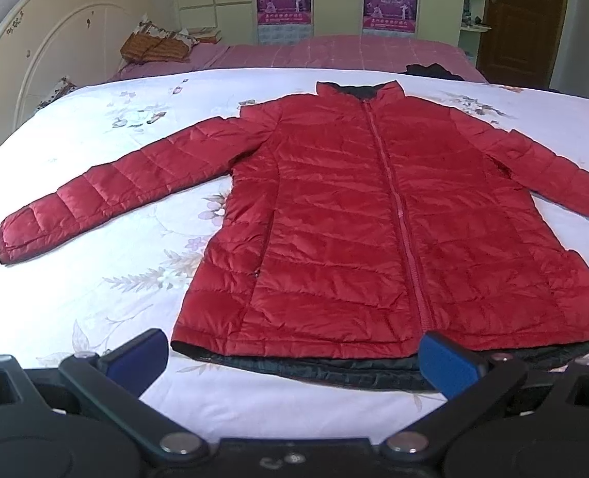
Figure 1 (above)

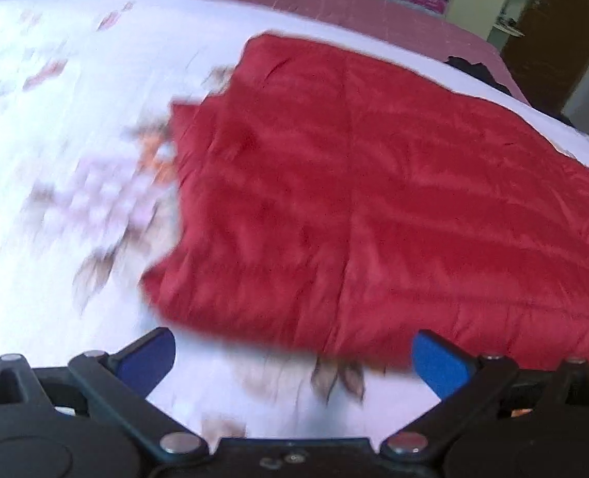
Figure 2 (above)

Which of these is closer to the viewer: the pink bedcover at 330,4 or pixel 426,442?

pixel 426,442

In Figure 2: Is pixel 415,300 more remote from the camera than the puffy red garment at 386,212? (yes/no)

No

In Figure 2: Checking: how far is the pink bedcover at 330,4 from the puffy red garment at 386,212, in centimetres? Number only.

145.2

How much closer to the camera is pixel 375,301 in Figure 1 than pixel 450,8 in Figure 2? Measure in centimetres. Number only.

154.8

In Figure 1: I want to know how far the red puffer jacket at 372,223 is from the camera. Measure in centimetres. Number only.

40.1

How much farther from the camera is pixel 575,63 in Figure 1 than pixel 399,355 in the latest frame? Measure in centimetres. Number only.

219.3

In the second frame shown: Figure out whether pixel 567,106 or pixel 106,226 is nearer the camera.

pixel 106,226

